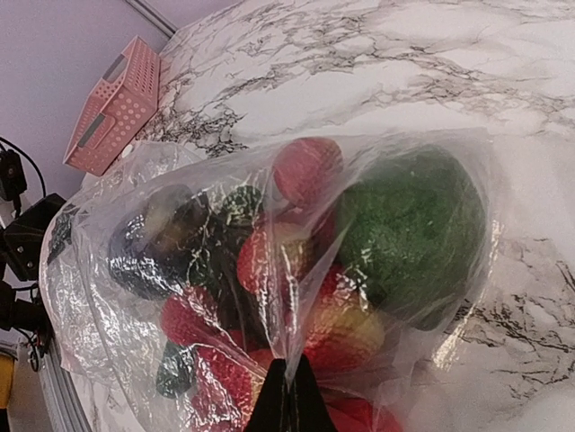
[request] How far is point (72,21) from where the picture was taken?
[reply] 559 mm
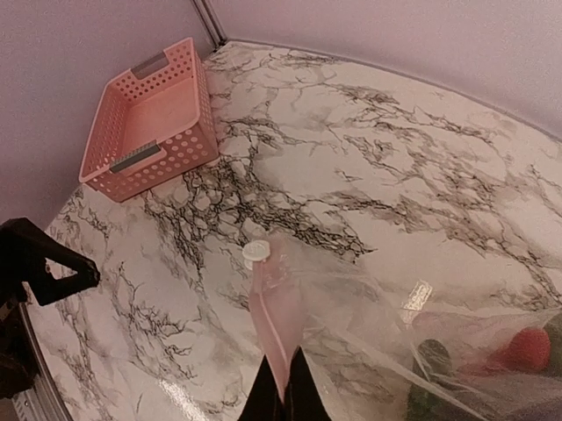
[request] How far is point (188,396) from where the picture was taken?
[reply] 272 mm
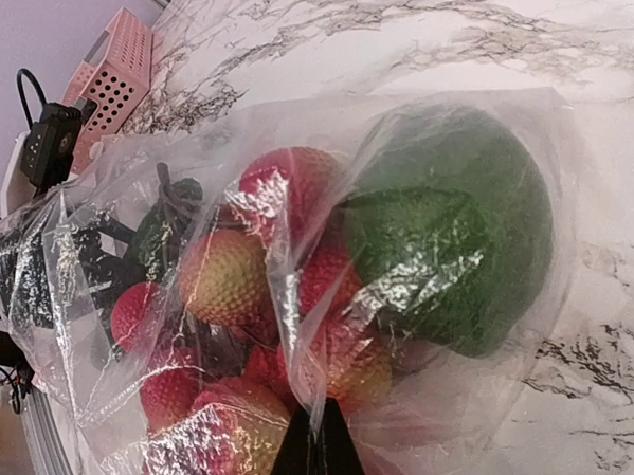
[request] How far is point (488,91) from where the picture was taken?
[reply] 155 mm
